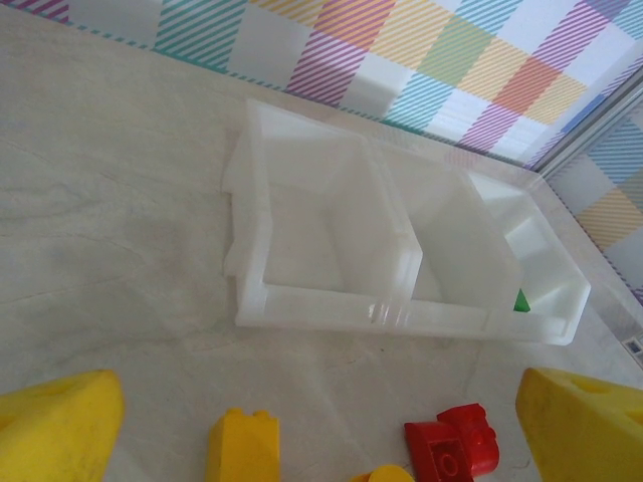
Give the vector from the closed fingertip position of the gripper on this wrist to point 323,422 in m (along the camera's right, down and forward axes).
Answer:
(0.004, 0.087, 0.174)

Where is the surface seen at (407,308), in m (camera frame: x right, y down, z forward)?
(0.071, 0.052, 0.306)

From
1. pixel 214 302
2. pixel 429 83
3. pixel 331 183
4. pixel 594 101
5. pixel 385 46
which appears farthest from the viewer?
pixel 594 101

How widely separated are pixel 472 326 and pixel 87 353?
0.29 m

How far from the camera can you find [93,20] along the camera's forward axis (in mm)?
428

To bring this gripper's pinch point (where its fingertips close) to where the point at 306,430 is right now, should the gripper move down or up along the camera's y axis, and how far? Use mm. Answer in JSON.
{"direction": "down", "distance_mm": 88}

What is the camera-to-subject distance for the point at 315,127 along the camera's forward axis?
1.143 feet

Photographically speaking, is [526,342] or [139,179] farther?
[526,342]

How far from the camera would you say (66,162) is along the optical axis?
301mm

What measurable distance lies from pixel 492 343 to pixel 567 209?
0.49m

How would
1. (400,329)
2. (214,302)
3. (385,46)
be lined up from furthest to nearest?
1. (385,46)
2. (400,329)
3. (214,302)

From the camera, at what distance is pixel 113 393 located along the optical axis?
9.0 cm

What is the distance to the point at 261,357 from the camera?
10.84 inches

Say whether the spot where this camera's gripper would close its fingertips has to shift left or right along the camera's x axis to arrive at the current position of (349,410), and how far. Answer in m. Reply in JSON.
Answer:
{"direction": "right", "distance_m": 0.023}

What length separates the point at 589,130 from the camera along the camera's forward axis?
2.483ft

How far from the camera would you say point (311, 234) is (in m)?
0.37

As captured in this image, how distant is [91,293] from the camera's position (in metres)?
0.25

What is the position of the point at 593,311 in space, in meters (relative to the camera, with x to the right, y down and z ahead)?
(0.386, 0.097, 0.543)

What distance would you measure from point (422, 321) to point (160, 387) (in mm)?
199

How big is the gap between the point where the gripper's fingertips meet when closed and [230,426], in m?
0.14

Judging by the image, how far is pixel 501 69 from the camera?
2.042ft

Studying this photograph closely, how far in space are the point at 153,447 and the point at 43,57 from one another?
35.6 cm

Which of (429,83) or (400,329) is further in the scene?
(429,83)

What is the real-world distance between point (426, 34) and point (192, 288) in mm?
478

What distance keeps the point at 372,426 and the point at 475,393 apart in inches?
4.76

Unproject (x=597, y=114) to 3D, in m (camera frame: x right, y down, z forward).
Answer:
(0.538, -0.243, 0.746)

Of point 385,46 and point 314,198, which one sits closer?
point 314,198
